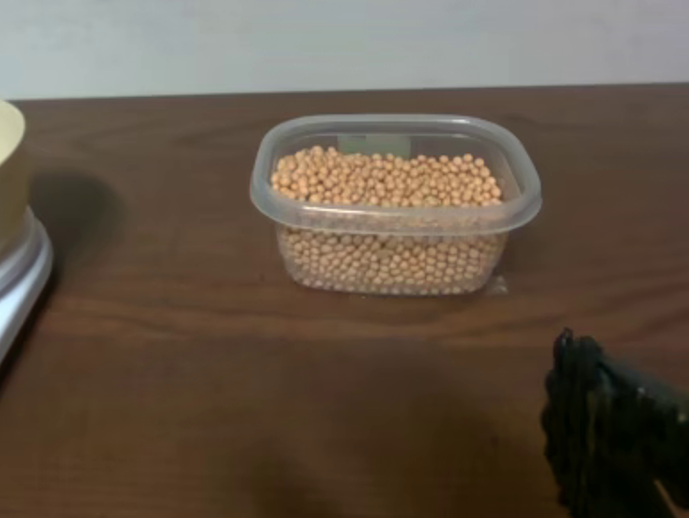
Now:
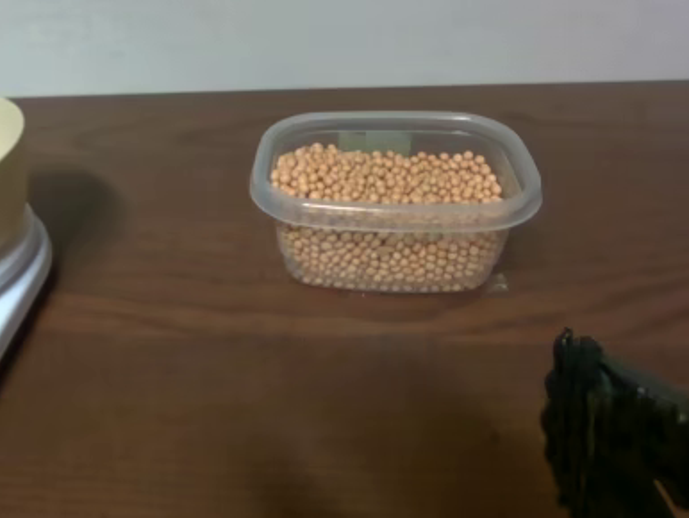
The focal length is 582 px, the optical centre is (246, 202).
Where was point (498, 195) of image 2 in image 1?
[498, 198]
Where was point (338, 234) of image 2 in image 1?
[338, 237]
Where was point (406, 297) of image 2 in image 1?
[406, 299]
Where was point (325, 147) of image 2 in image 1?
[325, 150]
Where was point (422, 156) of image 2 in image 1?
[421, 159]
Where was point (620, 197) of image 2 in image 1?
[620, 199]
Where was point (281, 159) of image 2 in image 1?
[281, 162]
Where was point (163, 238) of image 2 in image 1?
[163, 240]
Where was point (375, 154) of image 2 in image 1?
[375, 157]
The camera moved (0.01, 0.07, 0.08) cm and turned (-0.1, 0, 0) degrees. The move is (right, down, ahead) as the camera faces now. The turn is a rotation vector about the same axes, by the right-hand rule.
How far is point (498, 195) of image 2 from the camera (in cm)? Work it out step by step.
Match in image 1: (498, 198)
Lens distortion: small
Corrected for the turn = (498, 198) rotated by (0.1, 0, 0) degrees = (498, 197)
Shift in y = 197 - 195 = 2 px, too small to triangulate
Depth by eye ≈ 32.3 cm
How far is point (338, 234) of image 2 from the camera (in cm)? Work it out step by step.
Match in image 1: (338, 237)
Lens distortion: small
Corrected for the turn = (338, 237) rotated by (0.1, 0, 0) degrees = (338, 236)
Shift in y = 236 - 234 = 2 px, too small to triangulate
Depth by eye ≈ 31.4 cm
